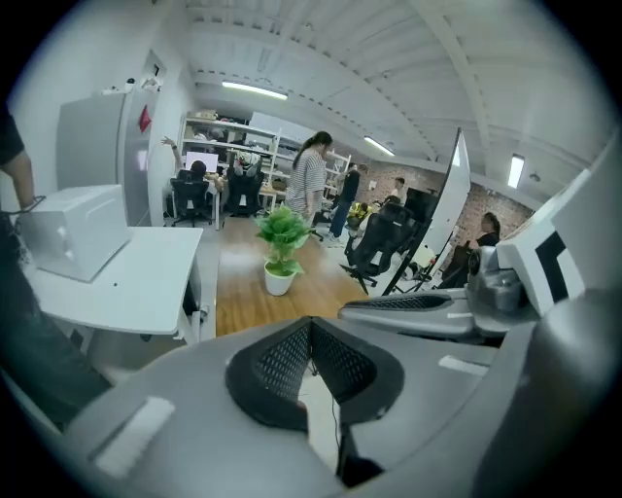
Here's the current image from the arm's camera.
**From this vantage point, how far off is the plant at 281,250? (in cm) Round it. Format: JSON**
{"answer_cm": 44}

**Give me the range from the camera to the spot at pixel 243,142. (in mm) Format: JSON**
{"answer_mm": 2623}

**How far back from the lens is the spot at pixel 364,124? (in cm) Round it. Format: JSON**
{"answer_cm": 336}

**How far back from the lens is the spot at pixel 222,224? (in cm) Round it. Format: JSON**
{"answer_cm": 251}

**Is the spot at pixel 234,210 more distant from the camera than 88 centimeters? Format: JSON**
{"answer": true}

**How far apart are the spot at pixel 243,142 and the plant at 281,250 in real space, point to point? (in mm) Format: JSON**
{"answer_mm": 3463}

